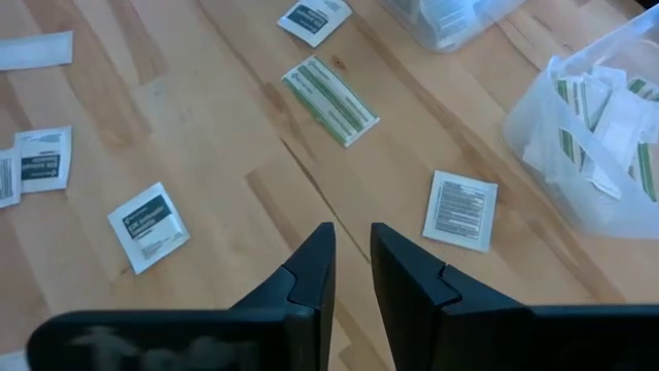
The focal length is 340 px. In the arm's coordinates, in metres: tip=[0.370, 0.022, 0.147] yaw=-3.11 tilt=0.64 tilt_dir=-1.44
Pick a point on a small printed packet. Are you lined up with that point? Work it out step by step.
Small printed packet: at (147, 225)
Going straight down, the gripper lands at: (356, 263)
Offset right in the picture ~ -0.166 m
Offset up in the picture ~ 0.029 m
Picture right, in the arm's axes = (cos(yaw), sin(yaw)) = (cos(-3.11), sin(-3.11)) = (-1.000, -0.032)
Picture up, in the arm's axes = (-sin(yaw), cos(yaw)) = (0.032, -1.000)
Move = offset right * picture right + offset up * picture up = -0.166 * (-1.000, -0.032) + 0.029 * (0.032, -1.000) = (0.167, -0.024) m
Goal = tip + move = (0.370, 0.022) + (0.167, -0.024) = (0.537, -0.002) m
Distance to move = sqrt(0.167**2 + (-0.024)**2) = 0.169 m
Lined up (within 0.02 m)? 0.169 >= 0.02, so no
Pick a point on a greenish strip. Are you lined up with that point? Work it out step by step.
Greenish strip: at (299, 94)
Going straight down, the gripper lands at: (356, 263)
Offset right in the picture ~ -0.047 m
Offset up in the picture ~ 0.146 m
Picture right, in the arm's axes = (cos(yaw), sin(yaw)) = (cos(-3.11), sin(-3.11)) = (-1.000, -0.032)
Picture up, in the arm's axes = (-sin(yaw), cos(yaw)) = (0.032, -1.000)
Move = offset right * picture right + offset up * picture up = -0.047 * (-1.000, -0.032) + 0.146 * (0.032, -1.000) = (0.052, -0.144) m
Goal = tip + move = (0.370, 0.022) + (0.052, -0.144) = (0.422, -0.122) m
Distance to move = sqrt(0.052**2 + (-0.144)**2) = 0.153 m
Lined up (within 0.02 m)? 0.153 >= 0.02, so no
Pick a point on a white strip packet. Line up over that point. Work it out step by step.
White strip packet: at (42, 144)
Going straight down, the gripper lands at: (356, 263)
Offset right in the picture ~ -0.268 m
Offset up in the picture ~ 0.100 m
Picture right, in the arm's axes = (cos(yaw), sin(yaw)) = (cos(-3.11), sin(-3.11)) = (-1.000, -0.032)
Picture up, in the arm's axes = (-sin(yaw), cos(yaw)) = (0.032, -1.000)
Move = offset right * picture right + offset up * picture up = -0.268 * (-1.000, -0.032) + 0.100 * (0.032, -1.000) = (0.271, -0.091) m
Goal = tip + move = (0.370, 0.022) + (0.271, -0.091) = (0.641, -0.069) m
Distance to move = sqrt(0.271**2 + (-0.091)**2) = 0.286 m
Lined up already (within 0.02 m)? 0.286 >= 0.02, so no
